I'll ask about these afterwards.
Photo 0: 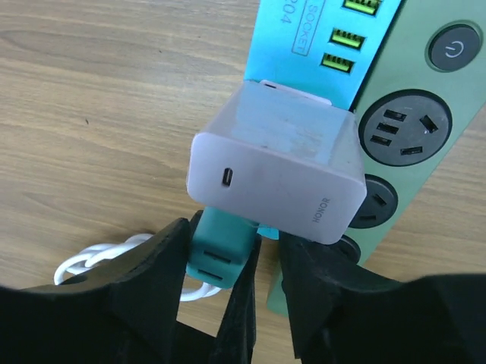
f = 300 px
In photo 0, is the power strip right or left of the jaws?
right
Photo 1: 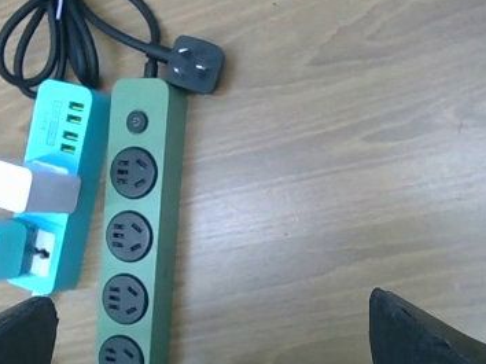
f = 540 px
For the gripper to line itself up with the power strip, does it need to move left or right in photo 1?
left
